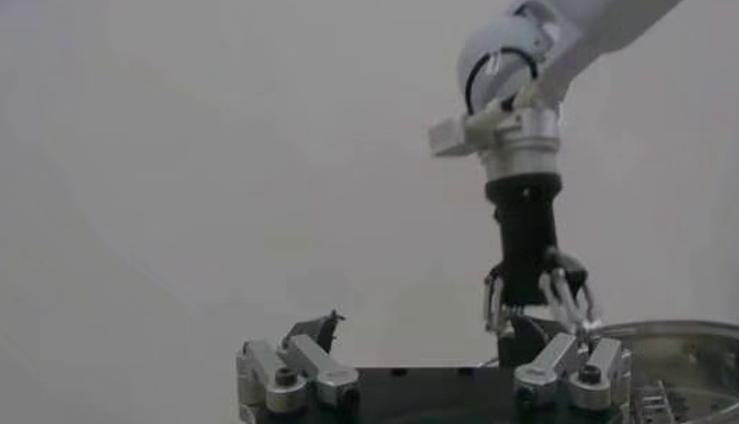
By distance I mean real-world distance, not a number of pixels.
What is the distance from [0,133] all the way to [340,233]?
18.08 inches

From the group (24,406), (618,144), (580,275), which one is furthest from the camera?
(618,144)

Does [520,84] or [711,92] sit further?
[711,92]

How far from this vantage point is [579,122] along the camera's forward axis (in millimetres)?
752

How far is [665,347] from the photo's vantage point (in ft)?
1.512

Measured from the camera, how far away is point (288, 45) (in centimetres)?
67.9

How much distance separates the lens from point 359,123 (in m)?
0.692

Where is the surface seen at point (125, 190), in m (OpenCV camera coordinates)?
(-0.331, -0.029, 0.644)

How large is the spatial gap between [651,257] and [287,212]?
24.19 inches

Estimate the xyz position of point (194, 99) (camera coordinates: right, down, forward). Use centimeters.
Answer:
(-24.3, -15.7, 65.9)

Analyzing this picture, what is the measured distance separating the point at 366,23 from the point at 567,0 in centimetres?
41.1

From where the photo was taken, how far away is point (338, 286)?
0.678 m

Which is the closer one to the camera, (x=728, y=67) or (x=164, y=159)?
(x=164, y=159)

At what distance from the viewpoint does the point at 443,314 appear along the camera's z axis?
2.286 feet

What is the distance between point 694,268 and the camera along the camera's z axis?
30.19 inches

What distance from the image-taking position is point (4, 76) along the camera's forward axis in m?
0.628

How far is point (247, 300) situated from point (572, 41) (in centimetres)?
52.3

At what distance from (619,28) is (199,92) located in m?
0.537

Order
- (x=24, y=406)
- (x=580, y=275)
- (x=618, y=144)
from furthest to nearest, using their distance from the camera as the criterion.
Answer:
(x=618, y=144)
(x=24, y=406)
(x=580, y=275)

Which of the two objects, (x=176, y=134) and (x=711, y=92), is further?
(x=711, y=92)

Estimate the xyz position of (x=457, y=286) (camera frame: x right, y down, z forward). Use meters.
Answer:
(0.137, 0.115, 0.703)

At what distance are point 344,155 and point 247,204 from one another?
15.5 cm

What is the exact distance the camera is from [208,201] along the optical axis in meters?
0.659
